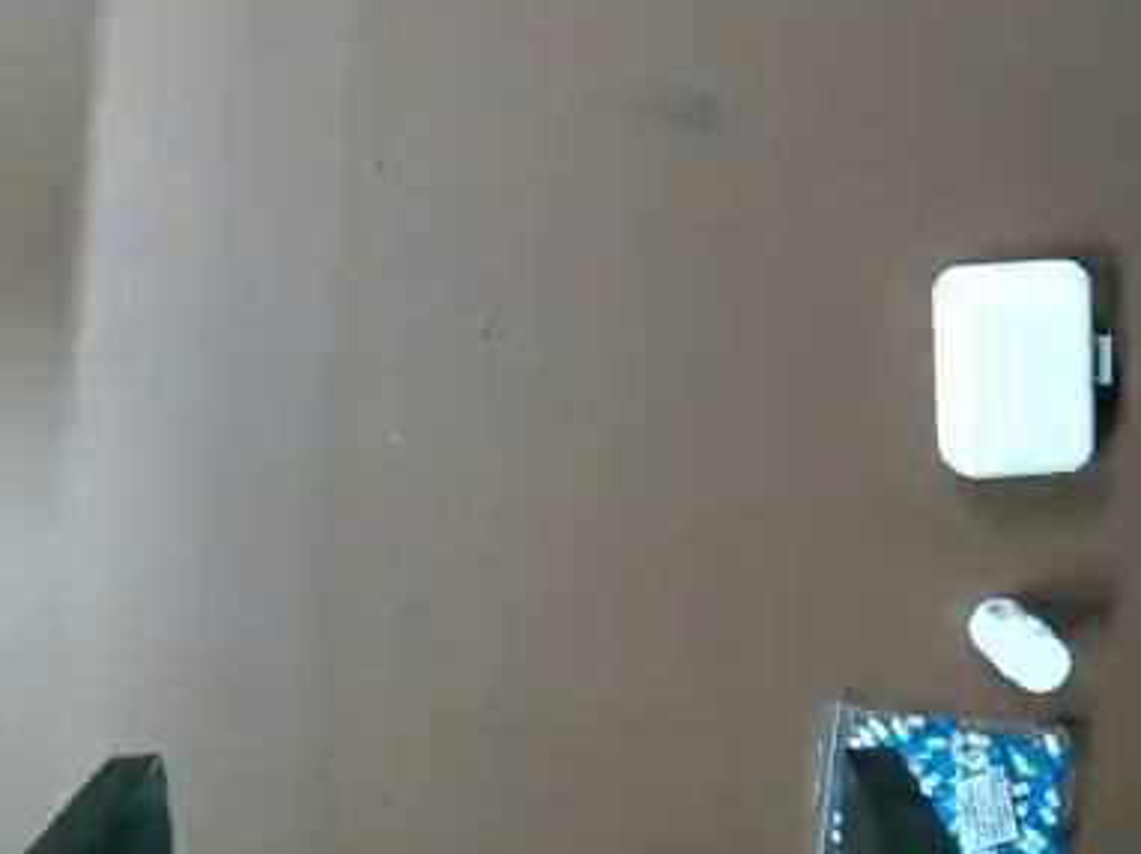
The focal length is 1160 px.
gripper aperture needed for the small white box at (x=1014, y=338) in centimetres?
7.9
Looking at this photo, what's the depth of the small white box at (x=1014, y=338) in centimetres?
57.3
